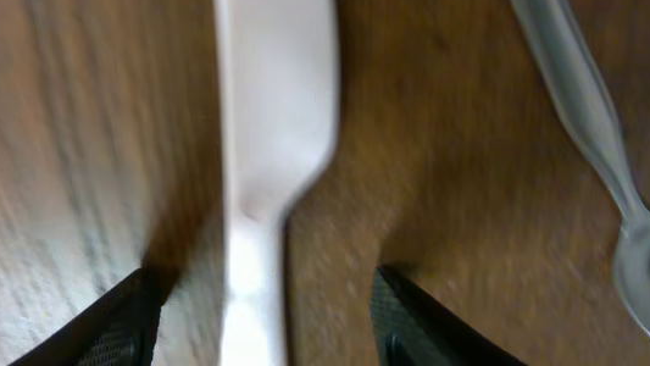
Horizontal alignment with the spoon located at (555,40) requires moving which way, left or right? right
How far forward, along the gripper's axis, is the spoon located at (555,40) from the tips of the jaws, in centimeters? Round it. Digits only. 1
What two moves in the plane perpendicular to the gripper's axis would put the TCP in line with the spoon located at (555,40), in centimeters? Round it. right by 6; up by 6
